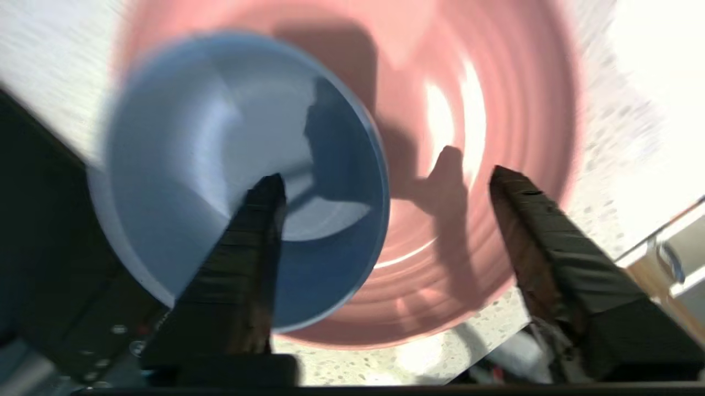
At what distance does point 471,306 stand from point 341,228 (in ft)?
0.235

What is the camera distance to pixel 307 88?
160 mm

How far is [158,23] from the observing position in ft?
0.527

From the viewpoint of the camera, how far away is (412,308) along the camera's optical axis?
18.2 centimetres

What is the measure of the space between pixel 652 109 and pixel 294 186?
163mm

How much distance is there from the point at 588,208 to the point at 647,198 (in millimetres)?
25

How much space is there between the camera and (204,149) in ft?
0.575

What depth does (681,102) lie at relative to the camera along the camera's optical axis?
14.9 cm

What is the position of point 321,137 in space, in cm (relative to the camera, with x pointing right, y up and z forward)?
(-1.4, 3.0, 16.8)

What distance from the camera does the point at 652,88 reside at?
149 mm

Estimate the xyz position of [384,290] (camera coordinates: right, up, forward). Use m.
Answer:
(0.018, -0.047, 0.189)

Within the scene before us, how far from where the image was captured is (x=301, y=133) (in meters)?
0.169

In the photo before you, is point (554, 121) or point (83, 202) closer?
point (554, 121)

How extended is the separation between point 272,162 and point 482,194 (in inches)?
4.05

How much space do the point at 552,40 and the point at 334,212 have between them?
0.120 m

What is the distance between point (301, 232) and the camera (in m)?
0.190

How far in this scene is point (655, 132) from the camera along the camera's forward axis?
0.153m

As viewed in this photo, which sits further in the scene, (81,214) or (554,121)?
(81,214)

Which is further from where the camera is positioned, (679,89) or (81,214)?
(81,214)

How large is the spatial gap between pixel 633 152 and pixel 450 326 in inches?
4.45

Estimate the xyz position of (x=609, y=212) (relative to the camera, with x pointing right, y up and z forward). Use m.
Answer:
(0.120, -0.005, 0.164)
